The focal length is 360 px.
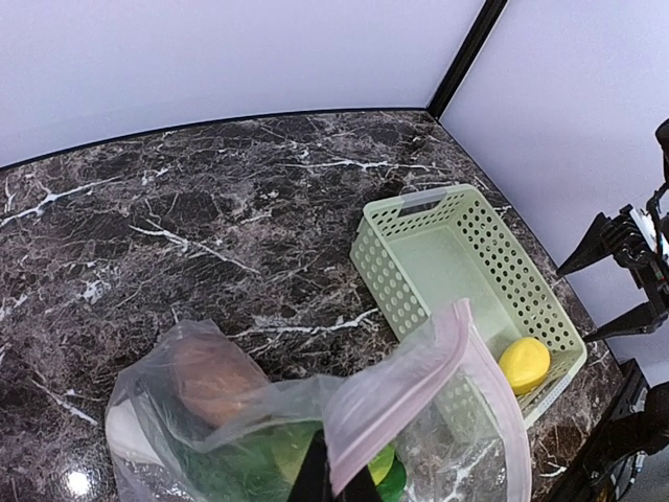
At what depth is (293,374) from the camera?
347 millimetres

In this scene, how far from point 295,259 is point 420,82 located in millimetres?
543

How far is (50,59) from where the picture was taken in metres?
0.323

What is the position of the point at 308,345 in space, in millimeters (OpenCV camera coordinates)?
(-18, 98, 371)

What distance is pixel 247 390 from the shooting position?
10.41 inches

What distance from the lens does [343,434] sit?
0.081 meters

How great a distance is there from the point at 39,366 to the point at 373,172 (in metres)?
0.531

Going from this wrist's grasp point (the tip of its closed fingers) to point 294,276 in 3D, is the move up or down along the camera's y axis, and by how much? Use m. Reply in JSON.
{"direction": "up", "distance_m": 0.026}

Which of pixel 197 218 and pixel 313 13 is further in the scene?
pixel 313 13

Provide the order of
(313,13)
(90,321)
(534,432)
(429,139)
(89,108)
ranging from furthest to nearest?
(429,139), (313,13), (89,108), (534,432), (90,321)

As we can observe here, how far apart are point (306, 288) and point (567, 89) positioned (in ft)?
2.003

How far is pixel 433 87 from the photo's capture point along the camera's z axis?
0.748 metres

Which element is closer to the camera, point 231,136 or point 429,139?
point 231,136

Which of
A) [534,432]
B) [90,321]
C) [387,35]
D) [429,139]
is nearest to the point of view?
[90,321]

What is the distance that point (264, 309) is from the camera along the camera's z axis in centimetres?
38.1

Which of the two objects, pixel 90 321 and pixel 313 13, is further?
pixel 313 13

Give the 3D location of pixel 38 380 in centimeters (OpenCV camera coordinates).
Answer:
(-28.3, 12.6, 25.9)

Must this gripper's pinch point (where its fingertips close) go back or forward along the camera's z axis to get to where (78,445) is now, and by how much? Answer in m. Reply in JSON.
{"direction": "forward", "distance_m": 0.150}

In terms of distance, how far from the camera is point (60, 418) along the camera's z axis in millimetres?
248

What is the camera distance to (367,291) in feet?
1.418

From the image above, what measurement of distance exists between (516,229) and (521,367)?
323mm

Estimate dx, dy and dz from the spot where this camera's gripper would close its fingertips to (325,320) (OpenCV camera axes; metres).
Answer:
(-0.003, 0.021, 0.300)

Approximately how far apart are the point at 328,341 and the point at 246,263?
5.08 inches

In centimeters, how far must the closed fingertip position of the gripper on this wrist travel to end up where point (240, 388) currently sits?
19.4

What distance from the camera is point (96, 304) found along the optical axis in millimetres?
323

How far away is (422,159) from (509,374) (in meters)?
0.413

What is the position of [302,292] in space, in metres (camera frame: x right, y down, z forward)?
(-0.026, 0.045, 0.405)
